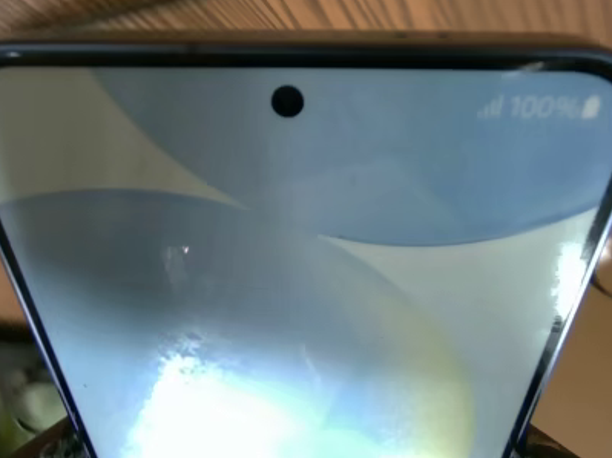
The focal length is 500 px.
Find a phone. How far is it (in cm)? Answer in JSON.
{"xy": [299, 218], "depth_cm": 6.2}
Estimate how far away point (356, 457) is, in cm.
8.6
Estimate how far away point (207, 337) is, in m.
0.072
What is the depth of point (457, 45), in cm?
5.1
